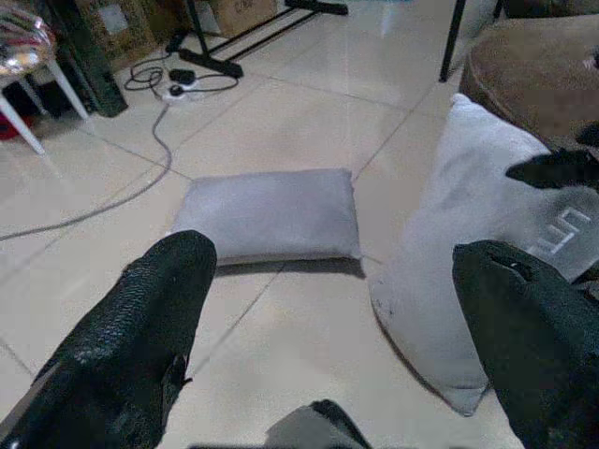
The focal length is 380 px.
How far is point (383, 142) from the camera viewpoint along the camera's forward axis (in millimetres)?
1020

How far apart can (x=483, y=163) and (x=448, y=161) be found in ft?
0.163

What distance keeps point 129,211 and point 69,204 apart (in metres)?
0.189

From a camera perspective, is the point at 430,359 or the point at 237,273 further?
the point at 237,273

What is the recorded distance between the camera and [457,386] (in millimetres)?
554

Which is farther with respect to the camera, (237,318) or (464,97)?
(237,318)

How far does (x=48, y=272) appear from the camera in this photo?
2.829 ft

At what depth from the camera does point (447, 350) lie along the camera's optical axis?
510 mm

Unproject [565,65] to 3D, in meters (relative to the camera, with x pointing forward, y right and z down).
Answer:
(0.477, 0.329, -0.201)

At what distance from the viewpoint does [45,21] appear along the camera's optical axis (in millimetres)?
1082

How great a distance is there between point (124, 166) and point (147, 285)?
114.2 cm

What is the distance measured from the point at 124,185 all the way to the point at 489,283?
1093 millimetres

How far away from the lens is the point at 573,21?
0.565 metres

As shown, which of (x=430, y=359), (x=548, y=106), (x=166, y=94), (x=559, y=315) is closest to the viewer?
(x=559, y=315)

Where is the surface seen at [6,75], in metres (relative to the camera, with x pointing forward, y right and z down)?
(1.010, -0.803, -0.402)

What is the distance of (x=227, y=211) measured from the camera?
78.6cm

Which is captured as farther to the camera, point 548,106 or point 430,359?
point 430,359

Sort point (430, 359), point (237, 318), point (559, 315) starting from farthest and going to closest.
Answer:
point (237, 318)
point (430, 359)
point (559, 315)

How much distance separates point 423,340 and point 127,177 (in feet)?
2.914

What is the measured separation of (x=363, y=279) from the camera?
0.767 m

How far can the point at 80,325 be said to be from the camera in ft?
0.203

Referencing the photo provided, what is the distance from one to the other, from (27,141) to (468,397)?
4.350ft

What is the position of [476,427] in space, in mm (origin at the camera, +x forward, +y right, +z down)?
(566, 256, 303)
